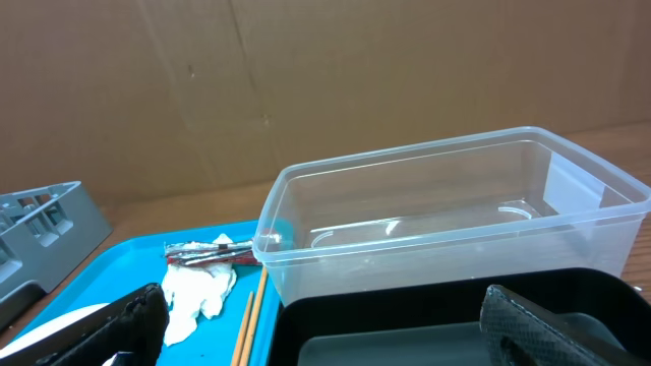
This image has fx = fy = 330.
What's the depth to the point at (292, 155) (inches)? It's about 24.8 in away.
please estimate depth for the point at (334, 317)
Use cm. It's 28.8 cm away.
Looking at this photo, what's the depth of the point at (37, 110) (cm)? Estimated at 62.1 cm.
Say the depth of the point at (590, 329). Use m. Its depth is about 0.253 m.
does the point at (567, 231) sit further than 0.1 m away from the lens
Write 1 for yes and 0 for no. 1
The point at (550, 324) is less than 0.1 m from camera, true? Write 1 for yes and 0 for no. 1
